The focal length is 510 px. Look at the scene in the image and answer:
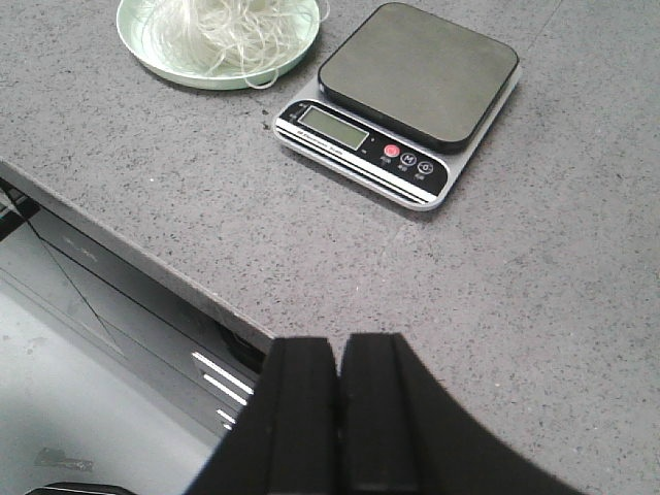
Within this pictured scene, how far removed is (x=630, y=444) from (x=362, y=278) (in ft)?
0.62

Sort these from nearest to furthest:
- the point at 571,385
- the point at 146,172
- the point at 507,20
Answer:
1. the point at 571,385
2. the point at 146,172
3. the point at 507,20

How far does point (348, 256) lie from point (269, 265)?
5.6 cm

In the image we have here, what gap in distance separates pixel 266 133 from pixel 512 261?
218 mm

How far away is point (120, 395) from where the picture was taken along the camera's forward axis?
1.11 meters

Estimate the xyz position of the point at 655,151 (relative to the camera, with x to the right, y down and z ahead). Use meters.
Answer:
(0.288, -0.074, 0.450)

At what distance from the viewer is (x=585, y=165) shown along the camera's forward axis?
0.43 meters

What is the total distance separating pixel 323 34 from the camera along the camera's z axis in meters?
0.50

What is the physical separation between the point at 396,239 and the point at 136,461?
36.22 inches

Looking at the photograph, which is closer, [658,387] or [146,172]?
[658,387]

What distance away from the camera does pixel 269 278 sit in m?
0.35

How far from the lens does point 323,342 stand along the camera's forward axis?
10.5 cm

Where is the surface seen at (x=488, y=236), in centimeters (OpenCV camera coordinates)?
(12.2, 0.1, 38.3)

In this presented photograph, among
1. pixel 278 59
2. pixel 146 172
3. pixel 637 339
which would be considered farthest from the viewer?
pixel 278 59

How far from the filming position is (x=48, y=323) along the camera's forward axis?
1184 mm

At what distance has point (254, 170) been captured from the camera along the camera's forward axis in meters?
0.40

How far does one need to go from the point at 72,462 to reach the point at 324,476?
1170 mm

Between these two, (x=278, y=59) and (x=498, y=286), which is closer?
(x=498, y=286)

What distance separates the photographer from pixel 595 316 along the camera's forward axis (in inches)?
13.95

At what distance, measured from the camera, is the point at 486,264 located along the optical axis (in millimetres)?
370

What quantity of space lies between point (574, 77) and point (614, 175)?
4.85 inches

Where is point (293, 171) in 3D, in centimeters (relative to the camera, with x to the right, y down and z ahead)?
(-2.7, -5.1, 40.2)

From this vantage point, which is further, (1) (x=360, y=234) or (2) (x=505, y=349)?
(1) (x=360, y=234)
